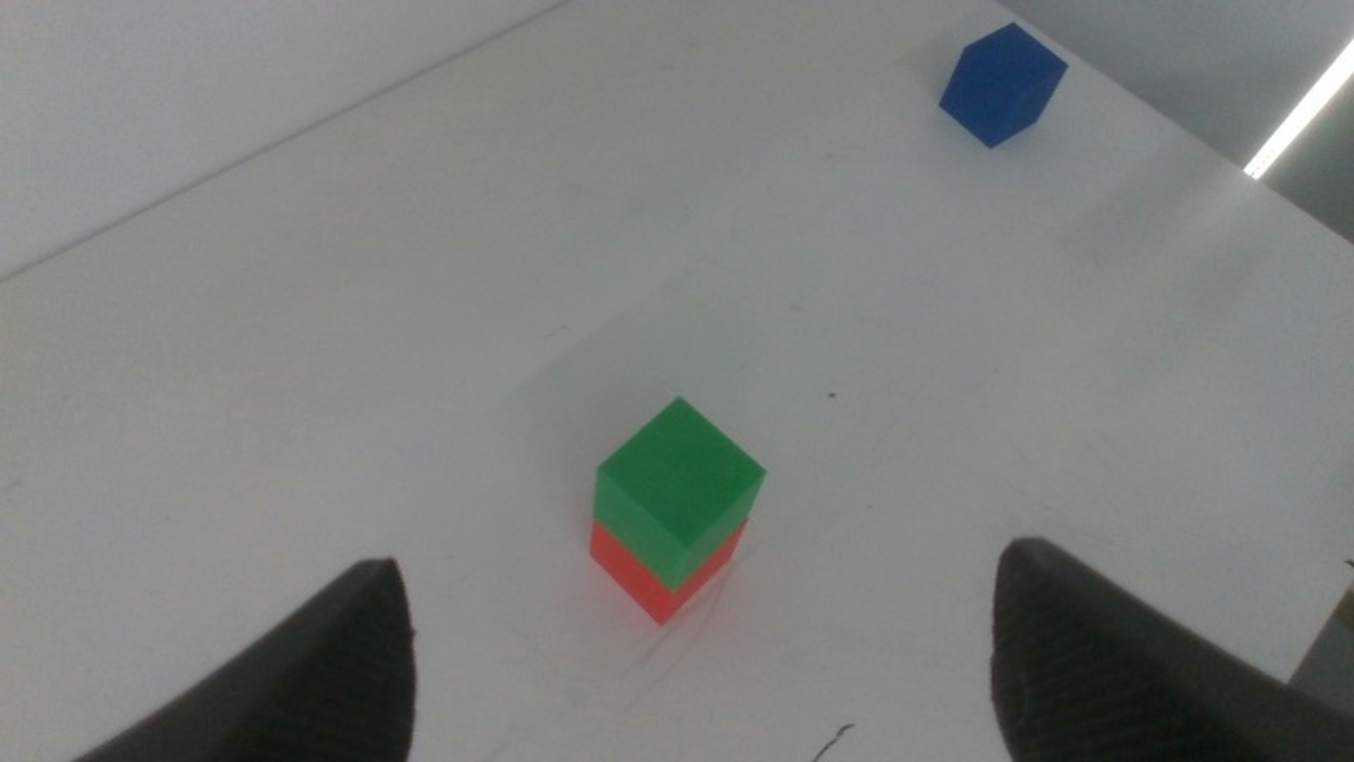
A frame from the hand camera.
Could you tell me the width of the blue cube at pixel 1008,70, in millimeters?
Around 67 mm across.

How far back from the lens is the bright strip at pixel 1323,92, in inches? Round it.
28 in from the camera.

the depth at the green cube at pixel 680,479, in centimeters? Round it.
Roughly 37 cm.

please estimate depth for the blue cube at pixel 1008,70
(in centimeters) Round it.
I'd estimate 64 cm.

